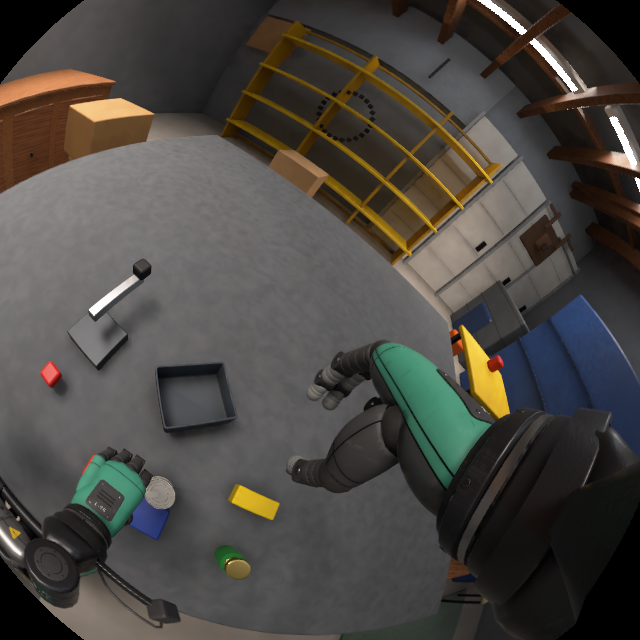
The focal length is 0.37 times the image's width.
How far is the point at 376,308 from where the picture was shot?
1.248 meters

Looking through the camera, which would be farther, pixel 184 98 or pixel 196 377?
pixel 184 98

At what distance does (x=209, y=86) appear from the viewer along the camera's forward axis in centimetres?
298.9

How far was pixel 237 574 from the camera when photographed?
0.818ft

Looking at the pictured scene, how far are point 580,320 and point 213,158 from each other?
412.6 centimetres

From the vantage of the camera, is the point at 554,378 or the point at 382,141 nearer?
the point at 554,378

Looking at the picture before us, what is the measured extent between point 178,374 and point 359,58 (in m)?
5.215

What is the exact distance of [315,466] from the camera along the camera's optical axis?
0.384ft

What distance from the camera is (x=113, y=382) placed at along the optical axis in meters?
0.398

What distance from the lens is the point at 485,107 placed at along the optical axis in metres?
2.176

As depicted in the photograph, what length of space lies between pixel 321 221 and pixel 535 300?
208.47 inches

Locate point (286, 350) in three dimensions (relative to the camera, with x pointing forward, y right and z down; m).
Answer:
(0.762, -0.108, 0.098)

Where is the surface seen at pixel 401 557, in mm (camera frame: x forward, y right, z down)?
(510, 287, 836)

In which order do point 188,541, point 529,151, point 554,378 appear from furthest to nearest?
1. point 529,151
2. point 554,378
3. point 188,541

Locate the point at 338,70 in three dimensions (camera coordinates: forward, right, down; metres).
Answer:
(2.618, 0.333, -4.488)

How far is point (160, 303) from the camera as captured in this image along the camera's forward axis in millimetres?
577

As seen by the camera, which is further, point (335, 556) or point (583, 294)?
point (583, 294)

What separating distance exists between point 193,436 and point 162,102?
5509 millimetres

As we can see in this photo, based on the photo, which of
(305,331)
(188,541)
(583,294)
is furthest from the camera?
(583,294)

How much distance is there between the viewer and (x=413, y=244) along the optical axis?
3596mm

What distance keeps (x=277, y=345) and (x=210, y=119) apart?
5.775 m

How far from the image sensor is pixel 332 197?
425.2cm

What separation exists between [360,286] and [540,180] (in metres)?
4.844
